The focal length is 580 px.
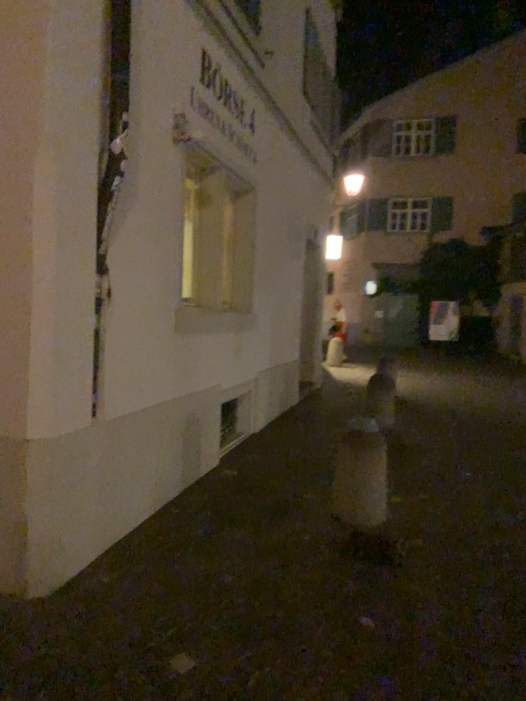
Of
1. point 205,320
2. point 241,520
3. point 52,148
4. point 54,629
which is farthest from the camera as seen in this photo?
point 205,320

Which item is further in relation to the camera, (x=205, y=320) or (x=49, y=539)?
(x=205, y=320)

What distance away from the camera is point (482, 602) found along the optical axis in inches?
123

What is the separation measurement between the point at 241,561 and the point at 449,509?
1.92m

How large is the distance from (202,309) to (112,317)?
5.28ft

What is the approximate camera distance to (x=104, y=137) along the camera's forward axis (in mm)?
3082

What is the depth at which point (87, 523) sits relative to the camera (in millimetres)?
3141

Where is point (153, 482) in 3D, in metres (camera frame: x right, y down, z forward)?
(-0.74, 0.94, 3.95)

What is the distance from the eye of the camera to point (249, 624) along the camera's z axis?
2707mm

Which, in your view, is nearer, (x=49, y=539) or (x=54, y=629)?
(x=54, y=629)

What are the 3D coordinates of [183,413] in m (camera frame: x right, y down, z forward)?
(-0.59, 0.53, 4.40)

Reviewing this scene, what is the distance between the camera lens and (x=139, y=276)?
11.9ft

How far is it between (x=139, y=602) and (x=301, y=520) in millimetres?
1470

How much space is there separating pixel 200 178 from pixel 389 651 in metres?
3.73

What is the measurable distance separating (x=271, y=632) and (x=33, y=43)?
9.58ft

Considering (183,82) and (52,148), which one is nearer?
(52,148)

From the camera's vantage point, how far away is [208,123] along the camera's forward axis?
4.64 metres

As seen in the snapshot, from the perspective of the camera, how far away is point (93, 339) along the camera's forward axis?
124 inches

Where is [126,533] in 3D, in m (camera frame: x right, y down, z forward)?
(-0.83, 1.17, 3.56)

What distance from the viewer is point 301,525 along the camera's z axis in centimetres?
391

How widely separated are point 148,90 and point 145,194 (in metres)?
0.62

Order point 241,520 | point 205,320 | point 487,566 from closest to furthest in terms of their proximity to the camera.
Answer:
point 487,566
point 241,520
point 205,320

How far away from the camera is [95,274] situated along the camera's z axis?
3117mm
